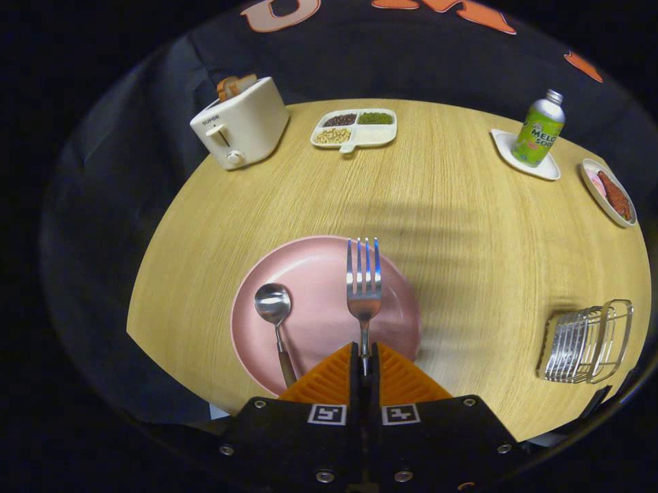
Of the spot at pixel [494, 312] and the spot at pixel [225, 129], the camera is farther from the spot at pixel [225, 129].
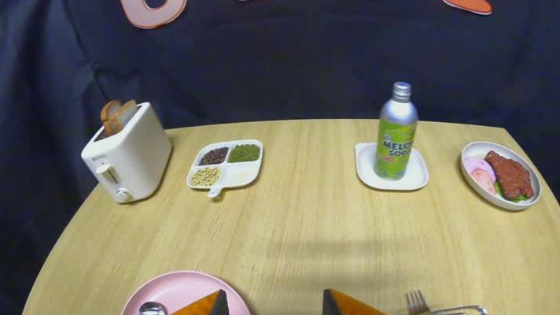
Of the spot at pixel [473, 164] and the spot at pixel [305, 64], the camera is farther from the spot at pixel [305, 64].
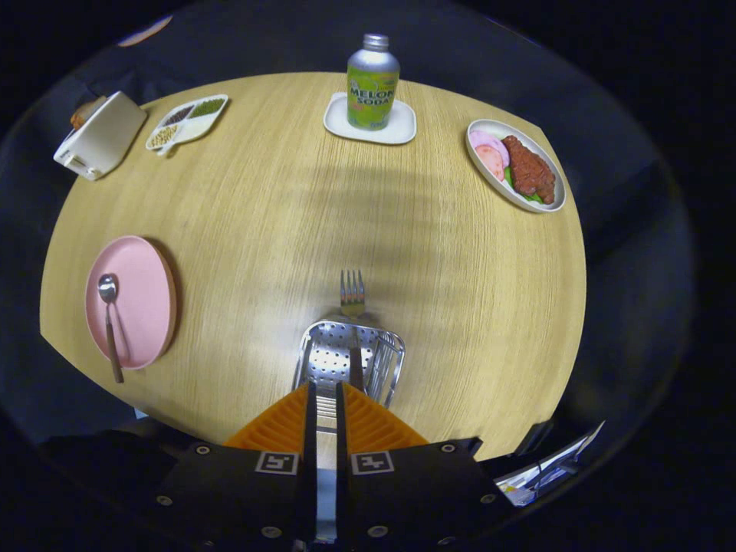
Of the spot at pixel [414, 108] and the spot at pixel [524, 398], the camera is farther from the spot at pixel [414, 108].
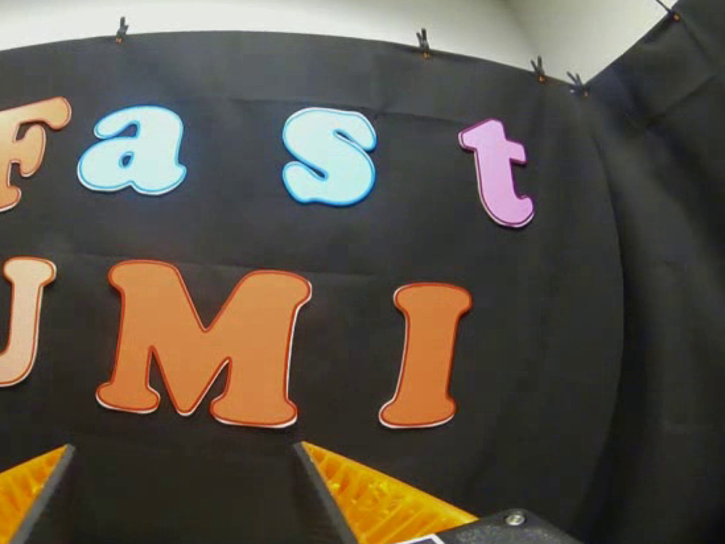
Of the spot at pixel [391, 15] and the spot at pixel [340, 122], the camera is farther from the spot at pixel [391, 15].
